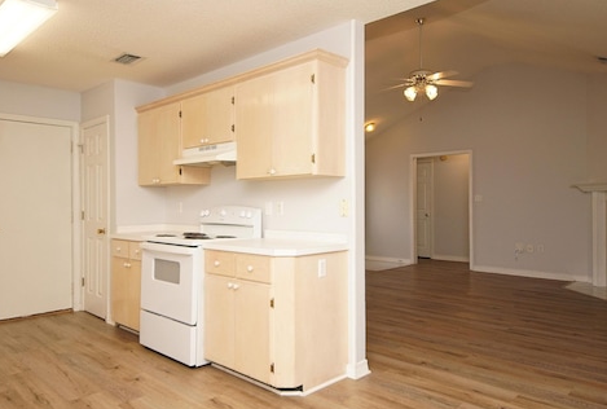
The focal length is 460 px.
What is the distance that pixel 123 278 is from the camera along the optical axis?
4.15 meters

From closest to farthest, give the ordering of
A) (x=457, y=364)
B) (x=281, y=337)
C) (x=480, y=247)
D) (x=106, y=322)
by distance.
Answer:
(x=281, y=337) < (x=457, y=364) < (x=106, y=322) < (x=480, y=247)

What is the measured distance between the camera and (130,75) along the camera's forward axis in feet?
14.5

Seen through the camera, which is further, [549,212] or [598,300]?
[549,212]

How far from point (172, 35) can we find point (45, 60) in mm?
1355

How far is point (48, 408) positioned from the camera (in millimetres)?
2570

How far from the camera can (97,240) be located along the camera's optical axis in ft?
15.6

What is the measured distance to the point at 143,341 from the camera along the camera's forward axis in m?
3.69

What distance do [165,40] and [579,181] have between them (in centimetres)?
617

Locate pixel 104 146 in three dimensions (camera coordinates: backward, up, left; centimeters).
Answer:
(-467, 60, 208)

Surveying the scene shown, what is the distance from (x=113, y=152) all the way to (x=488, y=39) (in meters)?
4.73

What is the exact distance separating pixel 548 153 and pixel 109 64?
20.8 ft

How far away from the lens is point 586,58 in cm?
554

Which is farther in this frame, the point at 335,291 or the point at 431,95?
the point at 431,95

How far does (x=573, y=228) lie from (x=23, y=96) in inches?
292

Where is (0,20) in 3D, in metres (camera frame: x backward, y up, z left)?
(-2.93, 1.22, 2.00)

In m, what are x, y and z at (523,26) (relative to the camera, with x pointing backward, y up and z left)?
(-4.73, 1.81, -2.23)

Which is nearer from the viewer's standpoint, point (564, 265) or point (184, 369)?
point (184, 369)

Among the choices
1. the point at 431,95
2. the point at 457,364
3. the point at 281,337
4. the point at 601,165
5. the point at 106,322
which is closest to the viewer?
the point at 281,337

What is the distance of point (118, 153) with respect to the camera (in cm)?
452

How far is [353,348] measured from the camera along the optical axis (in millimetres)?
3084

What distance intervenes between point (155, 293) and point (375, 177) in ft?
21.3

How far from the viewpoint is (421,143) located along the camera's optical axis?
8639mm
